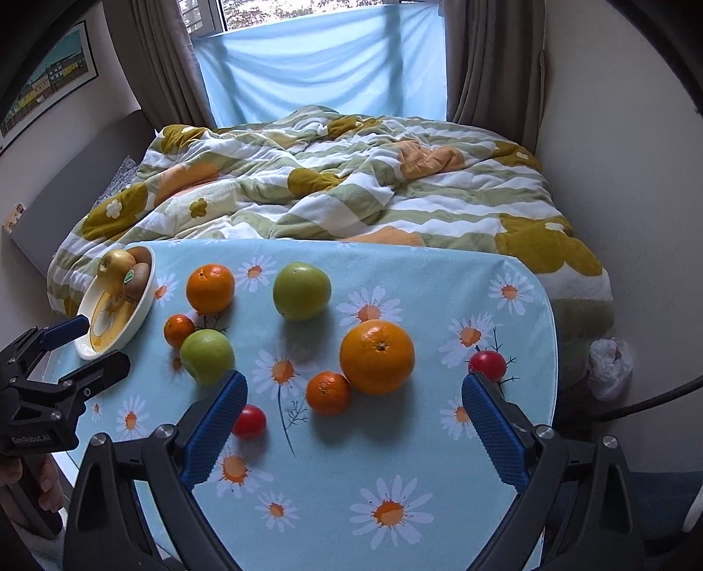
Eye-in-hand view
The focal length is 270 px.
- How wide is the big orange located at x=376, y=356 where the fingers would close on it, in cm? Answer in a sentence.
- The real-world width of the big orange located at x=376, y=356 is close to 5.6 centimeters.
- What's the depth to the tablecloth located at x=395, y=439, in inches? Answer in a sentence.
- The tablecloth located at x=395, y=439 lies at roughly 7.6 inches from the camera.
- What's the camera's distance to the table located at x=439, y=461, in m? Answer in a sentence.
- The distance from the camera to the table located at x=439, y=461 is 0.177 meters.
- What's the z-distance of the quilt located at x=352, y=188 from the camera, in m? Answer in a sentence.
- The range from the camera to the quilt located at x=352, y=188 is 0.571 meters.
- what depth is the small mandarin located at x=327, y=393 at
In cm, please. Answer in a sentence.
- From the lens, the small mandarin located at x=327, y=393 is about 19.2 centimeters away.
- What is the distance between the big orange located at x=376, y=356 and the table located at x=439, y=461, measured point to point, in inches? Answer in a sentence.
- The big orange located at x=376, y=356 and the table located at x=439, y=461 sit about 4.0 inches from each other.
